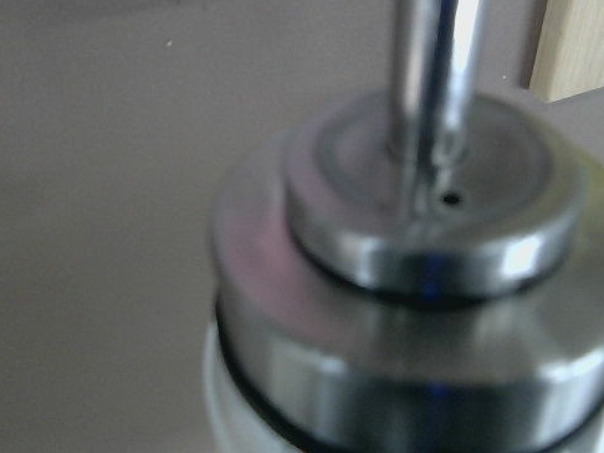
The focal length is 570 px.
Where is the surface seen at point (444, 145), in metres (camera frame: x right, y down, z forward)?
(0.042, -0.024, 0.166)

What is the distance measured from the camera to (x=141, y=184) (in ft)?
0.880

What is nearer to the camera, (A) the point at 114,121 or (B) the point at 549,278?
(B) the point at 549,278

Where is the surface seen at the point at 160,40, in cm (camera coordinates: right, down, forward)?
(-5.5, -7.3, 22.9)

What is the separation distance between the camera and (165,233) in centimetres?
29.2

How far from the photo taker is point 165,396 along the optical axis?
1.240 feet

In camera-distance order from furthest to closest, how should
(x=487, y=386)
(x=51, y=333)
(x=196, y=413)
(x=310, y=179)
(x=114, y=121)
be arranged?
(x=196, y=413)
(x=51, y=333)
(x=114, y=121)
(x=310, y=179)
(x=487, y=386)

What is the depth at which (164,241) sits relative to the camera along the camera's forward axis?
0.295 m

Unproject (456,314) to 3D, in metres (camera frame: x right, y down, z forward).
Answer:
(0.043, 0.025, 0.159)

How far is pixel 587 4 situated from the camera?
0.276 meters

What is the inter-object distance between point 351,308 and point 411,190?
3.8 centimetres

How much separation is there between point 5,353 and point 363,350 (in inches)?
9.01

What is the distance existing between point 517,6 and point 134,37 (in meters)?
0.184

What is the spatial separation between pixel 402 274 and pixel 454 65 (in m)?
0.058

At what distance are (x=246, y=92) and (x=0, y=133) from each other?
0.099m

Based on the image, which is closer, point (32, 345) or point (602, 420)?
point (602, 420)

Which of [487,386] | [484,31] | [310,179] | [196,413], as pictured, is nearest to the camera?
[487,386]

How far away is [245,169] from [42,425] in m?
0.221

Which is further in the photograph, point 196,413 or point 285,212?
point 196,413

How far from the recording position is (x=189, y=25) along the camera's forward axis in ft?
0.751

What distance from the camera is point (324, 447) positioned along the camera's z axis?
16.2 cm

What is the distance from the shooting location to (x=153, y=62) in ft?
0.766

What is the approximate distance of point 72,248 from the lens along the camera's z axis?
0.277 meters
